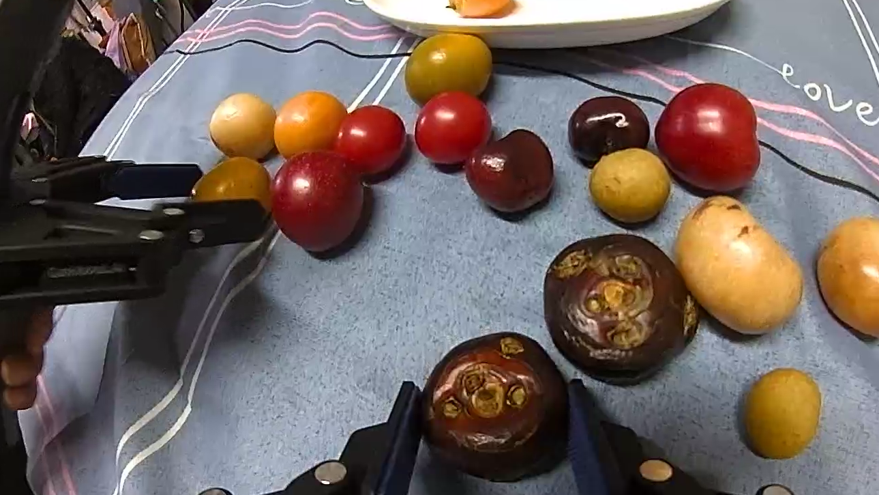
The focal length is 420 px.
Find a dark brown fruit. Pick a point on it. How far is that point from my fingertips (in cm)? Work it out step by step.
Where the fingertips would meet: at (498, 402), depth ≈ 12.9 cm
Dark brown fruit: at (494, 396), depth ≈ 10.6 cm
Ahead = object depth - fingertip depth = 10.6 - 12.9 = -2.3 cm
Right of the fingertips ≈ -0.1 cm
Down from the fingertips ≈ -0.8 cm
Total distance = √(ahead² + right² + down²) = √((-2.3)² + (-0.1)² + (-0.8)²) = 2.4 cm
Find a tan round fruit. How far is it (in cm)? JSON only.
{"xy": [627, 184], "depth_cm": 13.3}
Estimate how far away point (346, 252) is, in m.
0.161
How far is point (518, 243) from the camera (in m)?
0.151
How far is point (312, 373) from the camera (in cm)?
13.9
